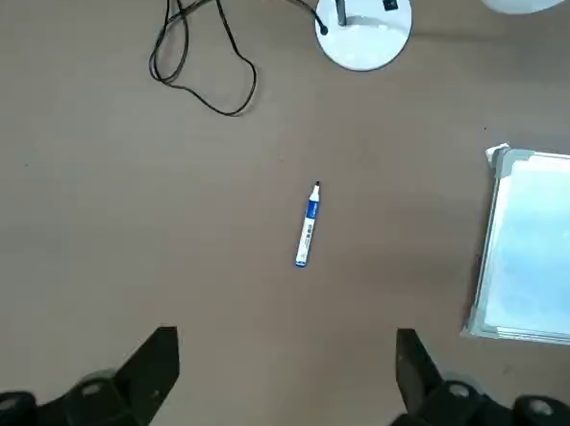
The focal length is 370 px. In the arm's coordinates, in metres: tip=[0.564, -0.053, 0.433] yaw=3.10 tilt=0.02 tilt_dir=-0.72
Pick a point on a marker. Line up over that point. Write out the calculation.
Marker: at (312, 202)
Spot straight below the gripper: (313, 215)
Gap right in the picture ≈ -0.001 m
Gap up in the picture ≈ 0.020 m
Picture right, in the arm's axes = (cos(yaw), sin(yaw)) = (cos(3.10), sin(3.10)) = (-0.999, 0.042)
Picture up, in the arm's axes = (-sin(yaw), cos(yaw)) = (-0.042, -0.999)
Move = gap right * picture right + gap up * picture up = -0.001 * (-0.999, 0.042) + 0.020 * (-0.042, -0.999) = (0.000, -0.020) m
New position = tip + move = (0.564, -0.053) + (0.000, -0.020) = (0.564, -0.073) m
Length of the move = sqrt(0.000^2 + (-0.020)^2) = 0.02000 m
Lined up before moving (within 0.02 m)? 0.02000 >= 0.02, so no
